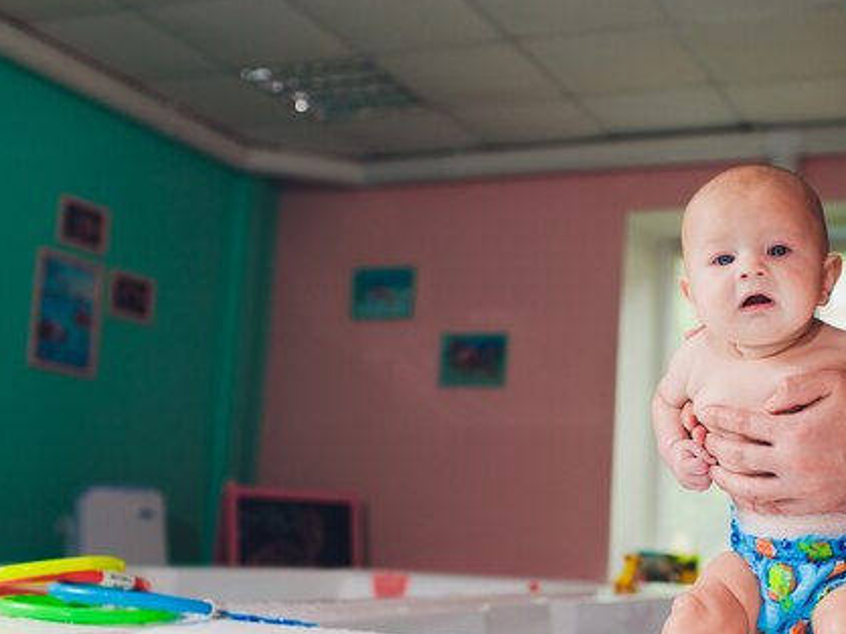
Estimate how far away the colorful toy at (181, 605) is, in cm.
127.8
